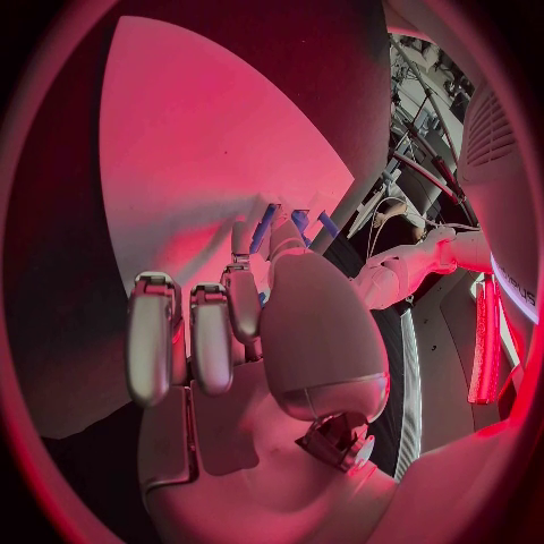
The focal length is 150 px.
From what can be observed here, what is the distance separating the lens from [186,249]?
0.355 feet

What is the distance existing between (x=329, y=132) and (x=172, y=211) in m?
0.16

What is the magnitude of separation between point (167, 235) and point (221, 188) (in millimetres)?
44

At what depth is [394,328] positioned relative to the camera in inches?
68.81

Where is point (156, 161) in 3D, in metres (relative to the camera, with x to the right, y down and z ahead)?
(-0.052, -0.042, 0.054)

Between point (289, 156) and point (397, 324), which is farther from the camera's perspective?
point (397, 324)

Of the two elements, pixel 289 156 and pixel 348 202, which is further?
pixel 348 202

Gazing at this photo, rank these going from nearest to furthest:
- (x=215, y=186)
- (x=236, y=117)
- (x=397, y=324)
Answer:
(x=236, y=117) < (x=215, y=186) < (x=397, y=324)

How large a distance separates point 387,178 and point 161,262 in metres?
1.49

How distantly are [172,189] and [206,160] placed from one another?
2.3 cm

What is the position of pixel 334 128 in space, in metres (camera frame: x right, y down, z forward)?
(0.074, -0.125, 0.130)

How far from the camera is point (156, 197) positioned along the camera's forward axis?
0.07 meters

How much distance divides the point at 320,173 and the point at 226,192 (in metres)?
0.13

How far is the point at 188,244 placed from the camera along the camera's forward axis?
0.347 feet

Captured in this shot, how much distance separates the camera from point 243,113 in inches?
2.64

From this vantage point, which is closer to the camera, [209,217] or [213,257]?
[209,217]

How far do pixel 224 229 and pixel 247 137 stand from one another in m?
0.06

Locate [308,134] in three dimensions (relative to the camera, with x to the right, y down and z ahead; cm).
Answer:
(3.6, -9.6, 11.1)

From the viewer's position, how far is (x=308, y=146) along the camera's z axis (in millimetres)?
123

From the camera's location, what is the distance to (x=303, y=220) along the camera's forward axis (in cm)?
15.5

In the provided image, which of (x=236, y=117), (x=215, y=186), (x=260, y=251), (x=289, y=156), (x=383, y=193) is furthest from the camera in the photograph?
(x=383, y=193)

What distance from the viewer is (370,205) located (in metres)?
1.29

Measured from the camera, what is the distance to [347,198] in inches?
14.34
